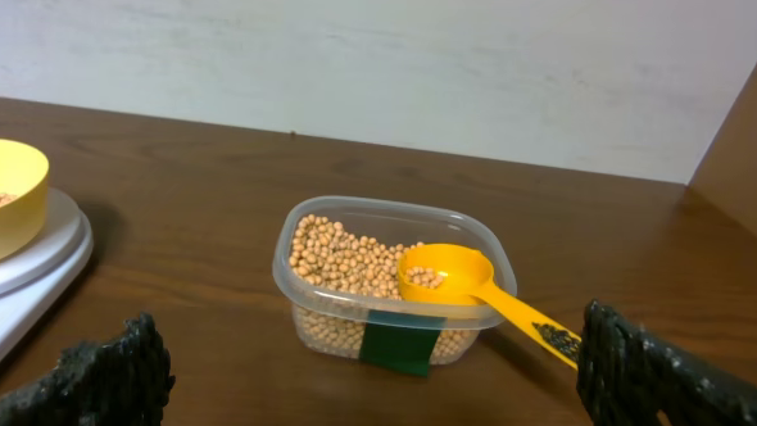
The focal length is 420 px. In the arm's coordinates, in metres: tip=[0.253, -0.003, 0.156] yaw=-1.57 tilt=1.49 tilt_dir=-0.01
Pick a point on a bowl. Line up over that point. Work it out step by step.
Bowl: at (1, 166)
Where the gripper would land: below the picture
Offset right in the picture ~ -0.260 m
Offset up in the picture ~ 0.215 m
Picture right, in the arm's axes = (cos(yaw), sin(yaw)) = (cos(-1.57), sin(-1.57)) = (0.001, -1.000)
Picture up, in the arm's axes = (-sin(yaw), cos(yaw)) = (1.000, 0.001)
Move = offset right * picture right + offset up * picture up = -0.260 * (0.001, -1.000) + 0.215 * (1.000, 0.001) = (0.215, 0.260) m
Goal = tip + move = (0.253, -0.003) + (0.215, 0.260) = (0.468, 0.257) m
Distance to move = sqrt(0.215**2 + 0.260**2) = 0.337 m
Lined up to begin with (within 0.02 m)? 0.337 >= 0.02, so no
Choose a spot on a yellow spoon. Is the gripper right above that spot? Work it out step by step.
Yellow spoon: at (461, 267)
Where the gripper would land: below the picture
Offset right in the picture ~ 0.086 m
Offset up in the picture ~ 0.180 m
Picture right, in the arm's axes = (cos(yaw), sin(yaw)) = (cos(-1.57), sin(-1.57)) = (0.001, -1.000)
Picture up, in the arm's axes = (-sin(yaw), cos(yaw)) = (1.000, 0.001)
Move = offset right * picture right + offset up * picture up = 0.086 * (0.001, -1.000) + 0.180 * (1.000, 0.001) = (0.180, -0.086) m
Goal = tip + move = (0.253, -0.003) + (0.180, -0.086) = (0.433, -0.089) m
Distance to move = sqrt(0.180**2 + (-0.086)**2) = 0.199 m
Lined up (within 0.02 m)? 0.199 >= 0.02, so no
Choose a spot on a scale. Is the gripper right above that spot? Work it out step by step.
Scale: at (8, 291)
Where the gripper would land: below the picture
Offset right in the picture ~ -0.213 m
Offset up in the picture ~ 0.138 m
Picture right, in the arm's axes = (cos(yaw), sin(yaw)) = (cos(-1.57), sin(-1.57)) = (0.001, -1.000)
Picture up, in the arm's axes = (-sin(yaw), cos(yaw)) = (1.000, 0.001)
Move = offset right * picture right + offset up * picture up = -0.213 * (0.001, -1.000) + 0.138 * (1.000, 0.001) = (0.138, 0.213) m
Goal = tip + move = (0.253, -0.003) + (0.138, 0.213) = (0.391, 0.210) m
Distance to move = sqrt(0.138**2 + 0.213**2) = 0.254 m
Lined up (within 0.02 m)? 0.254 >= 0.02, so no
